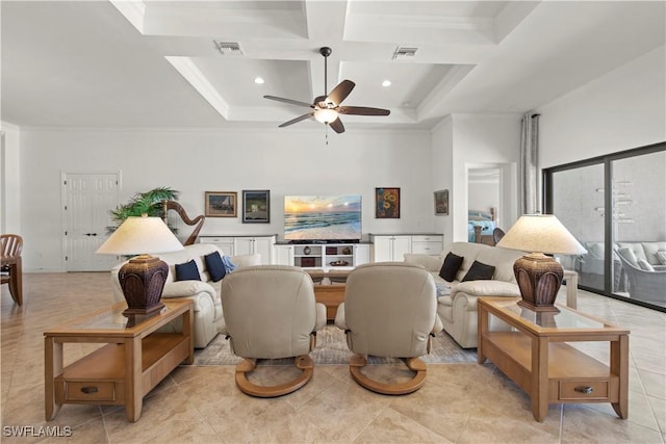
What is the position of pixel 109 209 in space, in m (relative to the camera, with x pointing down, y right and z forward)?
(-0.28, -5.07, 6.45)

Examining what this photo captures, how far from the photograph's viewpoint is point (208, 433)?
169 centimetres

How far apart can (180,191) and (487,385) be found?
21.5 feet

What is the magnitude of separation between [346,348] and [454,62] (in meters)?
3.59

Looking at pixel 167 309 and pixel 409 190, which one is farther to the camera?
pixel 409 190

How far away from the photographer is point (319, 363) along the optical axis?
2.45 m

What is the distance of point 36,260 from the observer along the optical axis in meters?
6.33

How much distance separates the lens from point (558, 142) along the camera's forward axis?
4938 millimetres

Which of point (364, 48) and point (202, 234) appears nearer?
point (364, 48)

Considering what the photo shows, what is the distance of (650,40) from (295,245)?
19.1 feet

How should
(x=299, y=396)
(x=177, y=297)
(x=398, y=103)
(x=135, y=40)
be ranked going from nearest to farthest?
1. (x=299, y=396)
2. (x=177, y=297)
3. (x=135, y=40)
4. (x=398, y=103)

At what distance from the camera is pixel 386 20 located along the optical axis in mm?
3082

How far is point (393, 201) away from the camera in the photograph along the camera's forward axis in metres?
6.49

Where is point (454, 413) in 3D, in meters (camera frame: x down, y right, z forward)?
(1.24, 0.79, 1.84)

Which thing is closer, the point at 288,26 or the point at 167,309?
the point at 167,309

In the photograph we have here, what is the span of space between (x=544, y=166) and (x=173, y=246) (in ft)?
20.0

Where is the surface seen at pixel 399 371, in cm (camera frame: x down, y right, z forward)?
(121, 53, 230)

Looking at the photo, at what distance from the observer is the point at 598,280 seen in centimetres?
454

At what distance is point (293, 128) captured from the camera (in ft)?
20.6

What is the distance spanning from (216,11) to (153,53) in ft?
3.46

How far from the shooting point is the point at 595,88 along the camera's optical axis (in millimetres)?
4219

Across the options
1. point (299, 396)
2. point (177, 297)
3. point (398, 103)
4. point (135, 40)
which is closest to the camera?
point (299, 396)

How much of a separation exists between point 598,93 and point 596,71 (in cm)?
39
